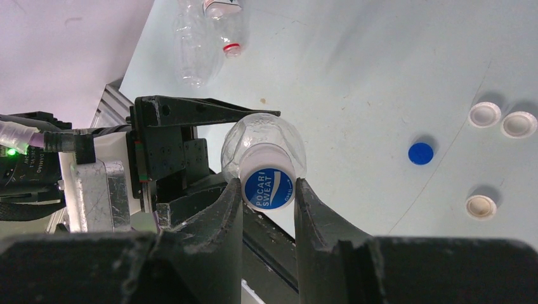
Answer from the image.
| the blue cap at x=420, y=151 lateral offset from jaws | Right 198 mm |
| forward gap from the jaw tips along the tool axis to the blue cap at x=420, y=151 | 147 mm |
| the white bottle cap at x=268, y=177 from gripper fingertips | 17 mm |
